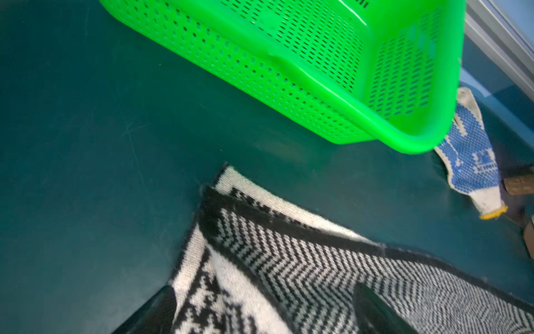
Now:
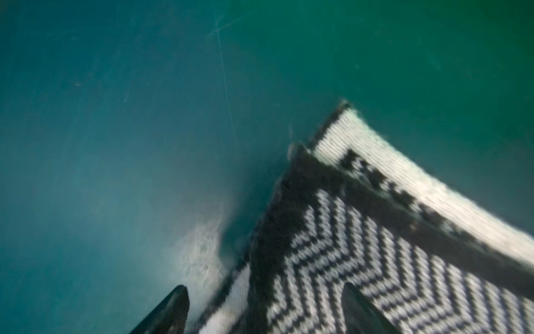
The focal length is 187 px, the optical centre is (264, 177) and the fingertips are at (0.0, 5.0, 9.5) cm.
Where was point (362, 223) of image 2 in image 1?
[247, 224]
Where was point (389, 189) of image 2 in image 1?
[257, 205]
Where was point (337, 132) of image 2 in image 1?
[225, 179]
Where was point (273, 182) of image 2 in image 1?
[195, 207]
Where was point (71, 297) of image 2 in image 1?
out of view
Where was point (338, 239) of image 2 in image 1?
[236, 236]
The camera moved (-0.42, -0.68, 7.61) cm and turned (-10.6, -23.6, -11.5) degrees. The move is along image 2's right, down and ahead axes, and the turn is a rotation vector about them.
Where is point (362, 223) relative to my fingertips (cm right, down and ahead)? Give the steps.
Match in image 1: (247, 224)
Lens distortion: small
Corrected for the turn = (247, 224) rotated by (10.6, 23.6, 11.5) degrees = (319, 193)
Shift in x = 319 - 362 = -43 px
Pixels from centre = 319 - 264 = 55 px
Depth = (focal length * move right - pixels from centre * move ahead) / shift = (187 * (-0.42) - 55 * 7.61) / (-43) = (-78.54 - 418.55) / (-43) = -497.09 / (-43) = 11.6 cm
Right of the camera: about 6.1 cm
Down from the camera: about 2.7 cm
Offset = (right, down, depth) - fingertips = (6.1, 2.7, 11.6) - (0.0, 5.0, 9.5) = (6.1, -2.3, 2.1) cm
Would the fingertips close on that exact spot? no
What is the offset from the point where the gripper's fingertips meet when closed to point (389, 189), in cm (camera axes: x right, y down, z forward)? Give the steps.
Match in image 1: (257, 205)
Lens distortion: small
Corrected for the turn = (257, 205) rotated by (10.6, 23.6, 11.5) degrees = (334, 177)
Shift in x = 334 - 389 = -55 px
Pixels from centre = 334 - 264 = 70 px
Depth = (focal length * move right - pixels from centre * move ahead) / shift = (187 * (-0.42) - 70 * 7.61) / (-55) = (-78.54 - 532.7) / (-55) = -611.24 / (-55) = 11.1 cm
Right of the camera = (x - centre x) * depth / focal length = (389 - 264) * 11.1 / 187 = 7.4 cm
Down from the camera = (y - centre y) * depth / focal length = (189 - 177) * 11.1 / 187 = 0.7 cm
Offset = (right, down, depth) - fingertips = (7.4, 0.7, 11.1) - (0.0, 5.0, 9.5) = (7.4, -4.3, 1.6) cm
Would the fingertips close on that exact spot? no
